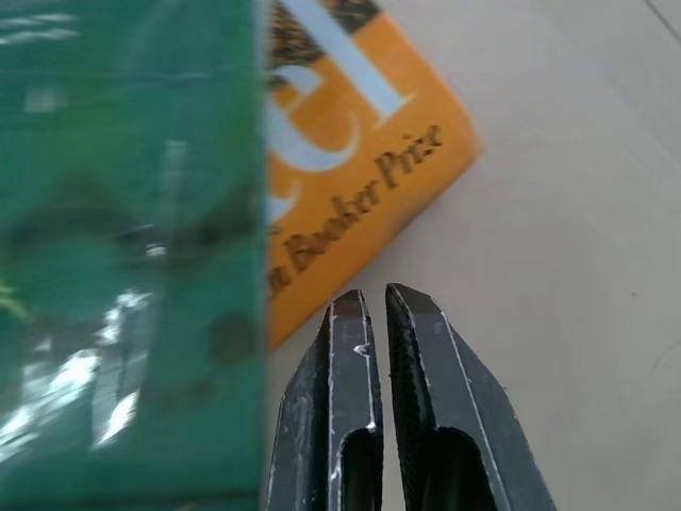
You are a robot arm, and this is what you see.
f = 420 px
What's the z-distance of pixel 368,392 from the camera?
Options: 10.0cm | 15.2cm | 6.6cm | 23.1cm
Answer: 6.6cm
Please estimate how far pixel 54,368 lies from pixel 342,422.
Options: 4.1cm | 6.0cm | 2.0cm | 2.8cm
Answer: 6.0cm
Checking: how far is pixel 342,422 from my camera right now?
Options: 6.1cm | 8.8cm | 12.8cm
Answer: 6.1cm
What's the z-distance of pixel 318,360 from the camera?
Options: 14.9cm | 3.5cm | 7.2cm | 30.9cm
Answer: 7.2cm
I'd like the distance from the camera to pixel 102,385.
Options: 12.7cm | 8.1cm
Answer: 8.1cm
